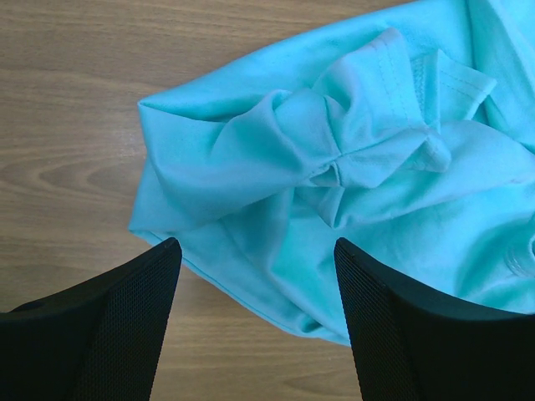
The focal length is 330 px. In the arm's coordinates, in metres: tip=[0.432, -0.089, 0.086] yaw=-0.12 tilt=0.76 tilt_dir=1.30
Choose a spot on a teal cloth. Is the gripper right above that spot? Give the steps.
Teal cloth: at (378, 129)
Where the gripper would land: (248, 225)
Offset right in the image ≈ 0.061 m
Offset up in the image ≈ 0.053 m
Image right, in the arm's axes = (cos(yaw), sin(yaw)) = (cos(-0.12), sin(-0.12)) = (0.993, -0.120)
Image up, in the arm's axes = (-sin(yaw), cos(yaw)) = (0.120, 0.993)
Move = offset right × image right + offset up × image up = 0.061 × (0.993, -0.120) + 0.053 × (0.120, 0.993) = (0.067, 0.045) m
Goal = tip + move = (0.432, -0.089) + (0.067, 0.045) = (0.499, -0.044) m
Distance to move = √(0.067² + 0.045²) = 0.081 m
Lined up (within 0.02 m)? 0.081 ≥ 0.02, so no
